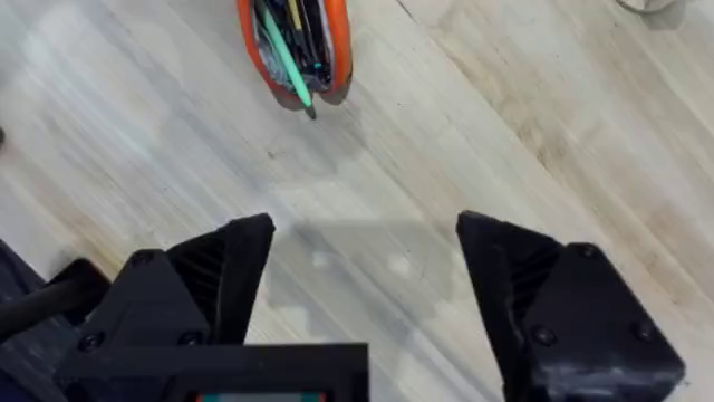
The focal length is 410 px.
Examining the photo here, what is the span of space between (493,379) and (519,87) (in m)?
0.322

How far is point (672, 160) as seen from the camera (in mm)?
474

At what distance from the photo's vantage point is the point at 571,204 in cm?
45.8

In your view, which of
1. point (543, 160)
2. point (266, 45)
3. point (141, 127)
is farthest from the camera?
point (543, 160)

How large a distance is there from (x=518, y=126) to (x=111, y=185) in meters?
0.425

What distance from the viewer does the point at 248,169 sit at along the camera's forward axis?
41.4 cm

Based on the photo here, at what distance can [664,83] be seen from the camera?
0.473 m

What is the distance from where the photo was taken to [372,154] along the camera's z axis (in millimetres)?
430

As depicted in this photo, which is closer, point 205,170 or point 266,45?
point 266,45

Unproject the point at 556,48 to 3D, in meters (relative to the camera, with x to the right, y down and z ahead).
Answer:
(0.217, -0.164, 0.456)

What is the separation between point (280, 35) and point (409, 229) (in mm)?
230

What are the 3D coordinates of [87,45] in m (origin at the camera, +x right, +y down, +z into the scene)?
(-0.266, -0.145, 0.395)

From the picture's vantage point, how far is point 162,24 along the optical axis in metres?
0.404

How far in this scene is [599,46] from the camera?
1.519 ft

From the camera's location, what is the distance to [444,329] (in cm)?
44.0

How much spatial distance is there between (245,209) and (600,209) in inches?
15.40

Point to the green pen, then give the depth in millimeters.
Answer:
(285, 58), 369 millimeters
